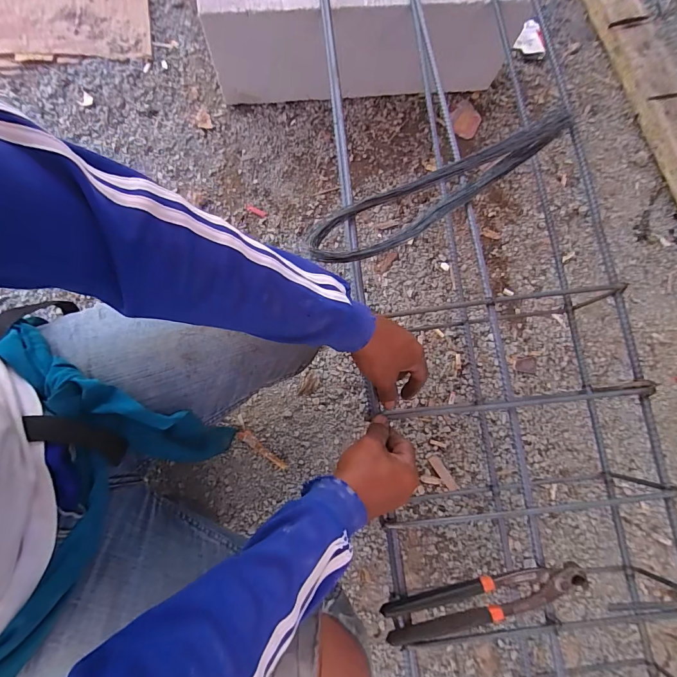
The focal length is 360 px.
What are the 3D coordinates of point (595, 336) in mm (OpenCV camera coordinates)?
(527, -3, 745)

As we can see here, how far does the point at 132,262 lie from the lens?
0.782 feet

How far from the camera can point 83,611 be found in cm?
32.1

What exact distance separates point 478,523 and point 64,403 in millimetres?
670

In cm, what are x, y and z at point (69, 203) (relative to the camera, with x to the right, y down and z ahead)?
(-15.6, -7.8, 21.0)

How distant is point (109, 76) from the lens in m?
0.752

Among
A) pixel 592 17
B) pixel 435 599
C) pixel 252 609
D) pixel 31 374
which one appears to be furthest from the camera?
pixel 592 17

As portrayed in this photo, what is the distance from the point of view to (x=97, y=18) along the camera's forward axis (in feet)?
2.458

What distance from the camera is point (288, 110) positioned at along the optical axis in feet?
2.559

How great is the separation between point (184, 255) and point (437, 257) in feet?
1.987

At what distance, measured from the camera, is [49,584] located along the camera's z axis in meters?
0.305

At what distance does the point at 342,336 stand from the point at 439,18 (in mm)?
694

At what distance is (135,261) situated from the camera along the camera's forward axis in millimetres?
239

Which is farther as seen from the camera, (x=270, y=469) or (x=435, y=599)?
(x=270, y=469)

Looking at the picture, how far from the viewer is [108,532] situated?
356 mm

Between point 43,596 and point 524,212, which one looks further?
point 524,212

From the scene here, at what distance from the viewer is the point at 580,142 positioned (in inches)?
32.94

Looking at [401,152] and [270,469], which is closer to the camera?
[270,469]

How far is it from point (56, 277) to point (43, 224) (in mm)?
37

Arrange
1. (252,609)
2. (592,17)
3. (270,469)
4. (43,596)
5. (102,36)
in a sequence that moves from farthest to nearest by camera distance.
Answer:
(592,17) → (102,36) → (270,469) → (43,596) → (252,609)

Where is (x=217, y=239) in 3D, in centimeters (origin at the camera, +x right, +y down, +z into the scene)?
(-9.0, -7.4, 27.1)

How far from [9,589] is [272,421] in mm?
414

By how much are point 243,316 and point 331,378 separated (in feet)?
1.309
